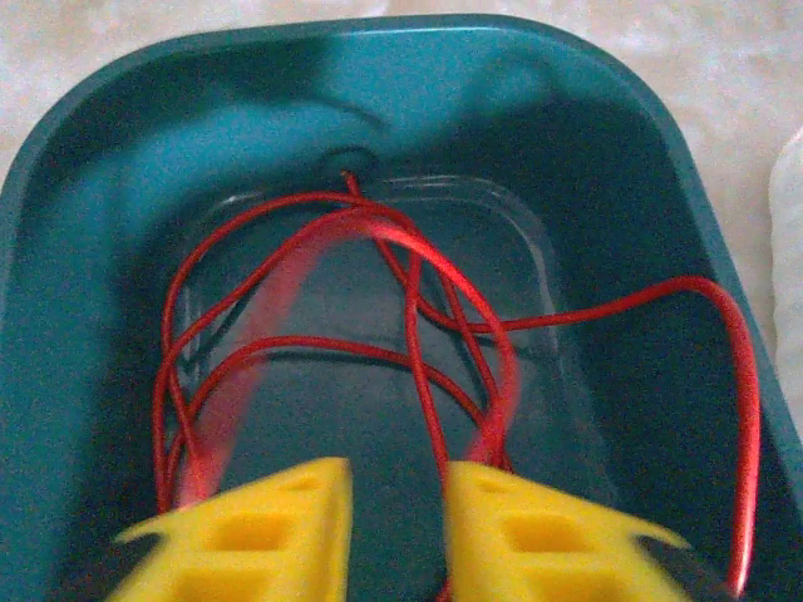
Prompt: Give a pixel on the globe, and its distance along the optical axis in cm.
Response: I don't see any globe in this image.

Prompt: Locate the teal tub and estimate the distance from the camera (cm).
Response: 602,113, 14 centimeters

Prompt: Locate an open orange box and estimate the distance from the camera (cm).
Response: I can't tell, because I don't see any open orange box.

